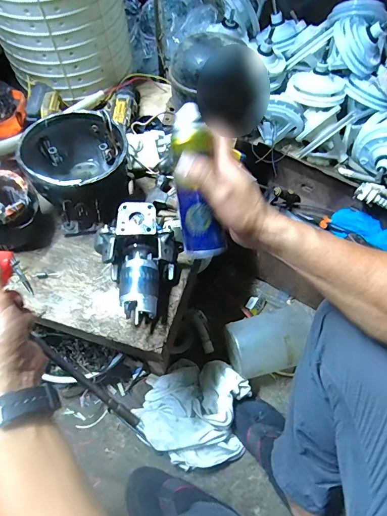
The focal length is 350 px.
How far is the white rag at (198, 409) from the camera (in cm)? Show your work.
Endpoints: (145, 395), (251, 395)
True size ≈ 23.1 cm
Apparent size = 251 - 145 = 106 px
Distance = focal length · true size / apparent size = 350 · 23.1 / 106 = 76.3 cm
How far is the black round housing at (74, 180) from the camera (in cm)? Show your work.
Endpoints: (72, 112), (72, 236)
True size ≈ 22.9 cm
Apparent size = 236 - 112 = 124 px
Distance = focal length · true size / apparent size = 350 · 22.9 / 124 = 64.6 cm
